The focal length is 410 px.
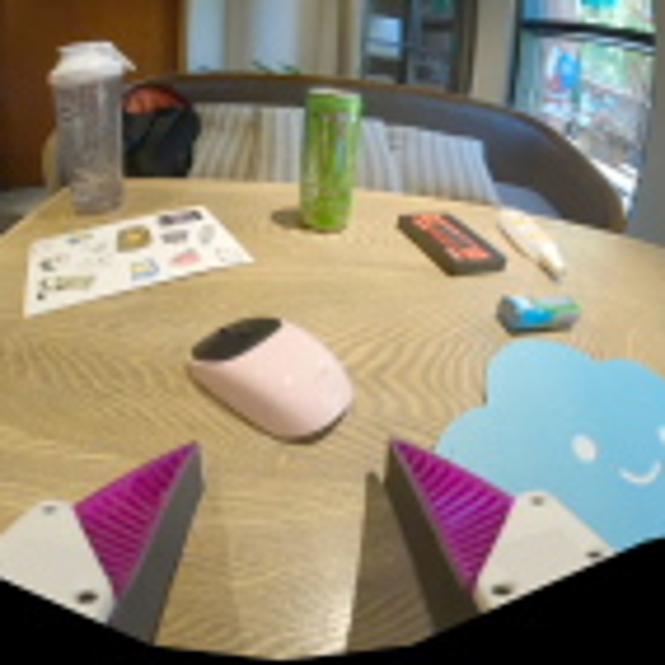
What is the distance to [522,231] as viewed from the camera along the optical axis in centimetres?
46.4

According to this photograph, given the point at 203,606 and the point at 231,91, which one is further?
the point at 231,91

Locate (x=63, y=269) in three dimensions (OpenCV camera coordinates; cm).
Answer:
(-25.7, -5.6, 33.0)

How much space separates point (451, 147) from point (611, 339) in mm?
1075

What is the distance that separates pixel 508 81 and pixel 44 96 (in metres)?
3.18

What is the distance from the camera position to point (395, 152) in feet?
3.94

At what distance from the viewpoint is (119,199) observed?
17.52 inches

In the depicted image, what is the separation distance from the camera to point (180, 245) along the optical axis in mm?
384

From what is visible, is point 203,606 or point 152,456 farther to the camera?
point 152,456

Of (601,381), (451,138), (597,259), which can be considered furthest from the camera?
(451,138)

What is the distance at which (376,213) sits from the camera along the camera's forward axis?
1.648 ft

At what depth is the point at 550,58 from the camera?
159.2 centimetres

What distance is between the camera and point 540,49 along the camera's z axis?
163.8 cm

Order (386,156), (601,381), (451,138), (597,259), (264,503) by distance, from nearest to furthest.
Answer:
(264,503) → (601,381) → (597,259) → (386,156) → (451,138)

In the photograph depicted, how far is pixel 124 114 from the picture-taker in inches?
46.36

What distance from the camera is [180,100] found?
1.23 meters

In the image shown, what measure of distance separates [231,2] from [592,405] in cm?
291.2

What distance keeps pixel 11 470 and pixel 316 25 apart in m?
2.88

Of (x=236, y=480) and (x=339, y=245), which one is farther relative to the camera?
(x=339, y=245)

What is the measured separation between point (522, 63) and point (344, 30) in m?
1.14

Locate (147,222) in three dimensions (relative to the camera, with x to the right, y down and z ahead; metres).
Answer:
(-0.210, -0.124, 0.423)

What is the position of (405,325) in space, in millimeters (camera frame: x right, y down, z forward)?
(58, -5, 320)

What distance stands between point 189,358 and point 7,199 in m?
3.25
